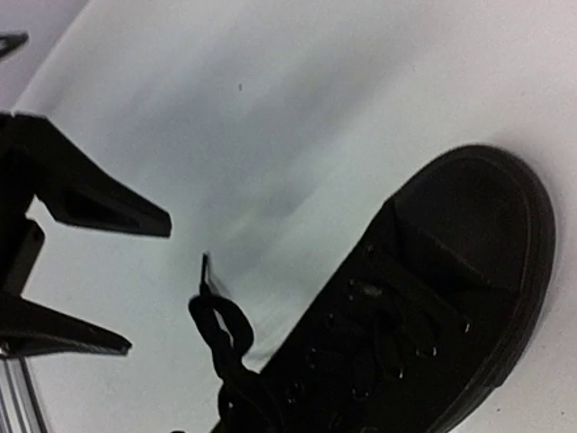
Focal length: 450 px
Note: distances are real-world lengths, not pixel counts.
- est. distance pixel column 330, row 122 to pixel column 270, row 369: 148 millimeters.
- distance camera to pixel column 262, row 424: 174 millimeters.
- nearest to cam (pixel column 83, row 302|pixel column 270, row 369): Pixel column 270, row 369.
